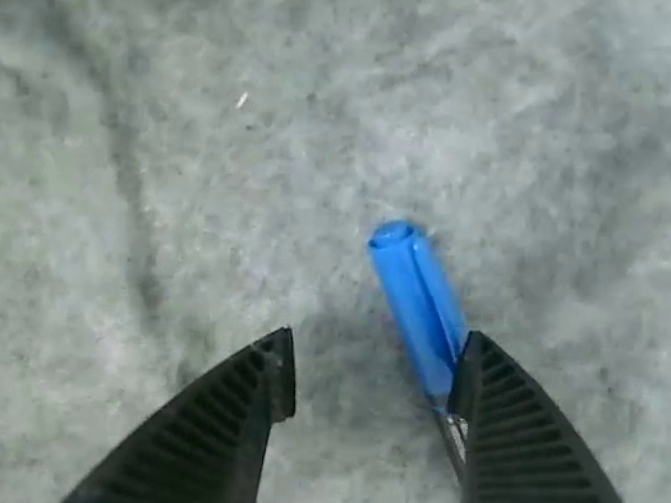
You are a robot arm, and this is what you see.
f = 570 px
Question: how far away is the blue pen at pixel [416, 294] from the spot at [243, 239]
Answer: Roughly 0.040 meters

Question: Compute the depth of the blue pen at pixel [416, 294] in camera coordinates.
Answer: Roughly 0.129 meters

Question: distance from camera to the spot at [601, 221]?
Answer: Roughly 0.134 meters

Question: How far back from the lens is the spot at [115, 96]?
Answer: Roughly 0.116 meters

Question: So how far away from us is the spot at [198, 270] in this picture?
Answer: Roughly 0.128 meters

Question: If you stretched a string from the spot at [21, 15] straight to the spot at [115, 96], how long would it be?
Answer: Roughly 0.022 meters

